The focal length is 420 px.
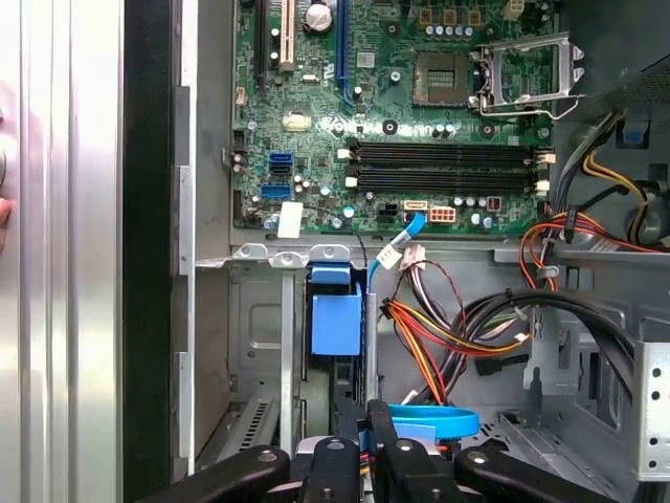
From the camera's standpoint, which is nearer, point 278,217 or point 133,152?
point 133,152

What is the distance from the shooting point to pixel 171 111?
163mm

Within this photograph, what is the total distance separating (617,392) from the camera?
306mm

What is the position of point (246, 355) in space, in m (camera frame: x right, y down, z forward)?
(-0.072, 0.080, 0.334)

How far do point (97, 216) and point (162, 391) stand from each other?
228mm

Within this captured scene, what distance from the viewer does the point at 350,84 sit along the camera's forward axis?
12.40 inches

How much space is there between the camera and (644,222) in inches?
12.66

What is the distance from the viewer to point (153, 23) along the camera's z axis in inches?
6.28

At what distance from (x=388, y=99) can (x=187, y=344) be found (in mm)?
237

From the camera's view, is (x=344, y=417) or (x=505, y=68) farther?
(x=505, y=68)

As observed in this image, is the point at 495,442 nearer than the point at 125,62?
No

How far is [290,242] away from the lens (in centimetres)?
32.1

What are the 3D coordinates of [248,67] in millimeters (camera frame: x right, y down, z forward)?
(-66, -144, 314)

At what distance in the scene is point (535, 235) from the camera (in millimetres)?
300

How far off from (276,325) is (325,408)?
15.6 centimetres

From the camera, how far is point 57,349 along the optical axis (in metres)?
0.338

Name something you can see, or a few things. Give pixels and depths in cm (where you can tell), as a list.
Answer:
- blue flat cable (429, 421)
- disk (336, 321): 18.0 cm

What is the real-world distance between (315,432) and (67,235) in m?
0.275
